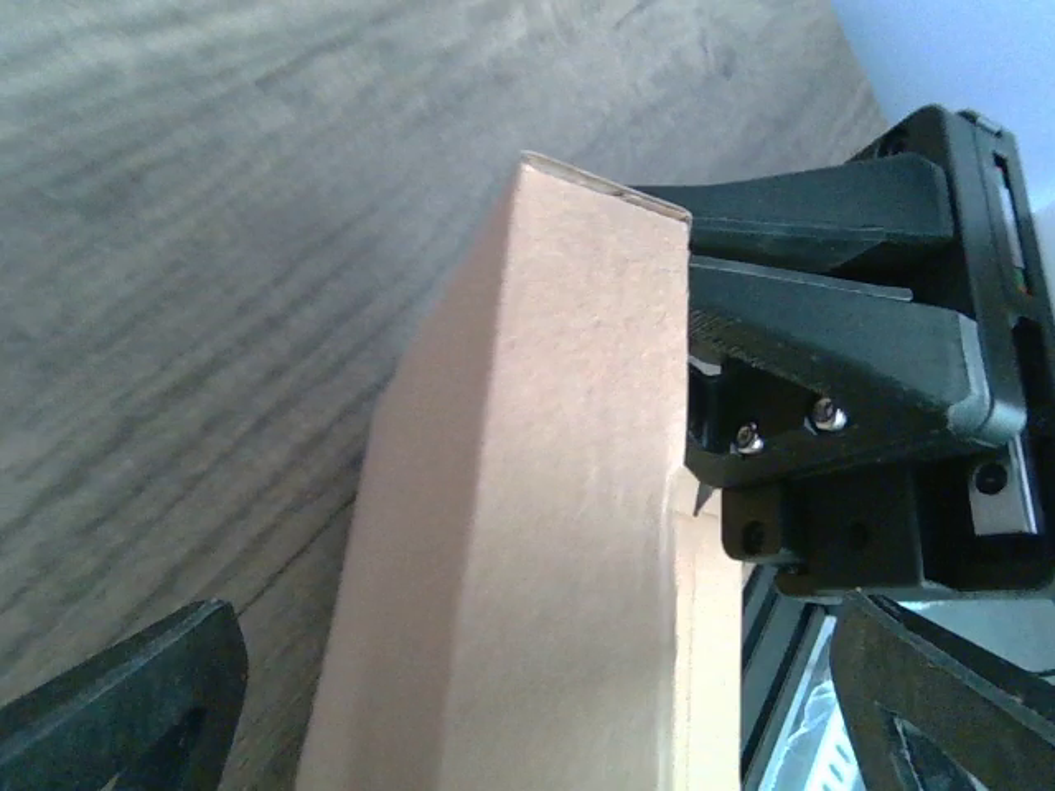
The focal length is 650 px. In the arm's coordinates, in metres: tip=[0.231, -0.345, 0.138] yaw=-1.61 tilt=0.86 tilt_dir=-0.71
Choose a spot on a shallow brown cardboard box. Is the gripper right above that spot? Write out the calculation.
Shallow brown cardboard box: at (500, 655)
Going straight down, the gripper lands at: (538, 636)
Offset right in the picture ≈ -0.017 m
Offset up in the picture ≈ 0.001 m
Picture right, in the arm's axes = (cos(yaw), sin(yaw)) = (cos(-1.61), sin(-1.61)) = (-0.039, -0.999)
Picture up, in the arm's axes = (-sin(yaw), cos(yaw)) = (0.999, -0.039)
Move = offset right × picture right + offset up × picture up = -0.017 × (-0.039, -0.999) + 0.001 × (0.999, -0.039) = (0.002, 0.017) m
Target = tip + move = (0.231, -0.345) + (0.002, 0.017) = (0.233, -0.328) m
Distance to move = √(0.002² + 0.017²) = 0.017 m
Lined up (within 0.02 m)? 0.017 < 0.02, so yes
